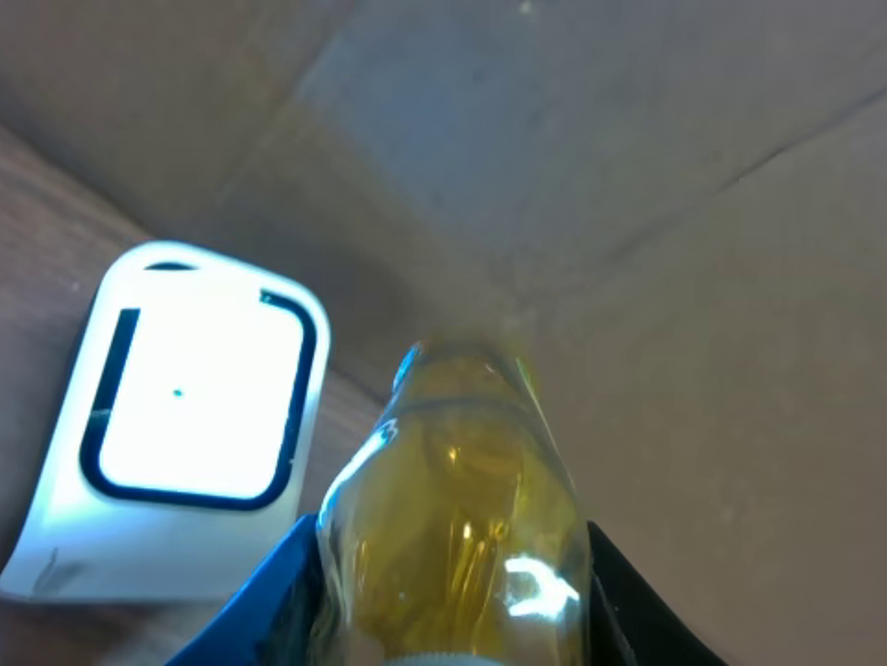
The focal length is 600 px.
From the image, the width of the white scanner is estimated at 8.6 cm.
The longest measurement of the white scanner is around 13.4 cm.
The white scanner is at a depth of 20.8 cm.
